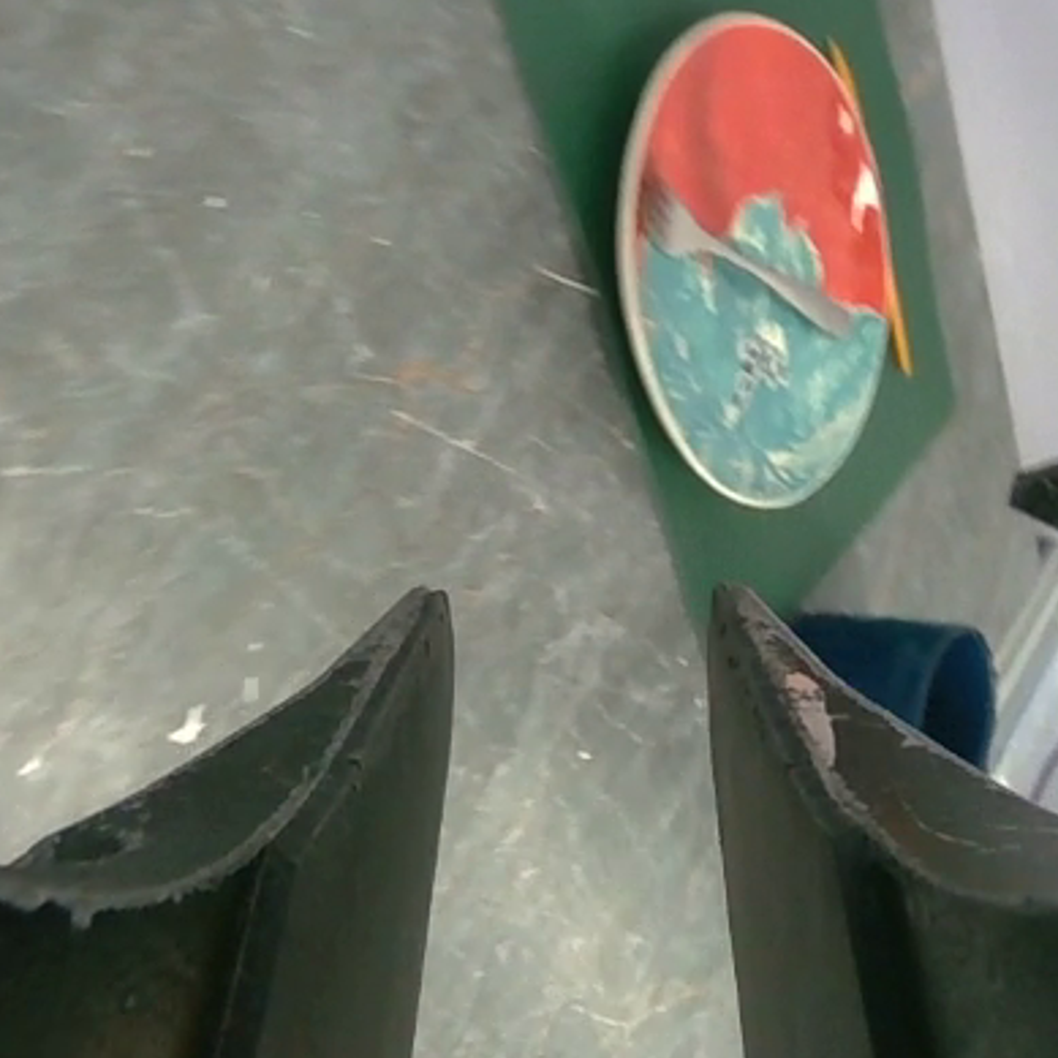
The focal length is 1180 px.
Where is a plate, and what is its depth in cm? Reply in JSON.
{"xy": [752, 148], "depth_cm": 53.6}
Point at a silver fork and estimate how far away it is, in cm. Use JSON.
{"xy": [670, 229], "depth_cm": 48.7}
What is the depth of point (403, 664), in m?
0.110
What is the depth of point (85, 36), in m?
0.316
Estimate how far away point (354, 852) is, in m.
0.081
